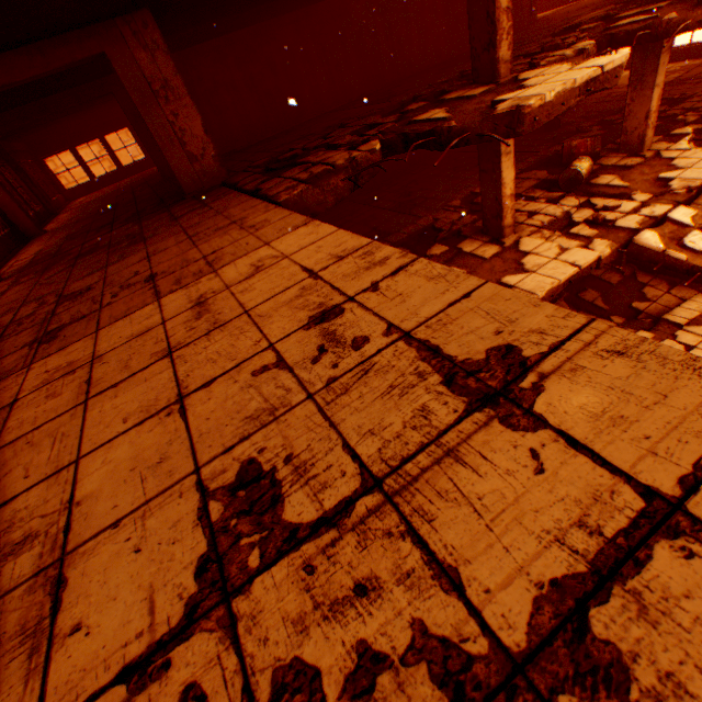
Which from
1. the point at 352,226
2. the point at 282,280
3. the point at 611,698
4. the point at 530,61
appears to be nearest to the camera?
the point at 611,698

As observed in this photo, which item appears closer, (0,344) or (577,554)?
(577,554)

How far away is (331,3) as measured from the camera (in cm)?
1094

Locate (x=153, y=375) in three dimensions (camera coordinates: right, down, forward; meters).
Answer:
(-1.22, 0.15, 2.17)

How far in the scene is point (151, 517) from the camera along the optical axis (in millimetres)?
1354

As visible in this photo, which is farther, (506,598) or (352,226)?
(352,226)

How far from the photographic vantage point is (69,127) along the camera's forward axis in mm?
16125

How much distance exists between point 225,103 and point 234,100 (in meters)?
0.30

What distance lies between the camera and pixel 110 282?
4098 mm

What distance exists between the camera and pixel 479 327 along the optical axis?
5.26 ft

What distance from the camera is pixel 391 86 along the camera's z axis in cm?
1259

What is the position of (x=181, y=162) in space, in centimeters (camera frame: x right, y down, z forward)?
(-325, -361, 673)

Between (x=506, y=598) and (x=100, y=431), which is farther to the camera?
(x=100, y=431)

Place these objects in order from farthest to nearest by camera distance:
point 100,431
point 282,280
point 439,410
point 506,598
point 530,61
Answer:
point 530,61 > point 282,280 > point 100,431 > point 439,410 > point 506,598

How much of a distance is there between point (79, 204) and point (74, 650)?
746 inches

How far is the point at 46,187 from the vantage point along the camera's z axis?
15547 millimetres

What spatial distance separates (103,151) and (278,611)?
4281 centimetres

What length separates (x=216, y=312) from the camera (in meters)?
2.59

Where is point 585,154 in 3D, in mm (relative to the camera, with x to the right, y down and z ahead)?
(6380, -5364, 9562)

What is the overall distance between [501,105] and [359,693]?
589cm

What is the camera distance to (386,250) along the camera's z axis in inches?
98.6

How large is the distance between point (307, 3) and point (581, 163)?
8818mm

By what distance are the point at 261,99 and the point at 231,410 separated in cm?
1273
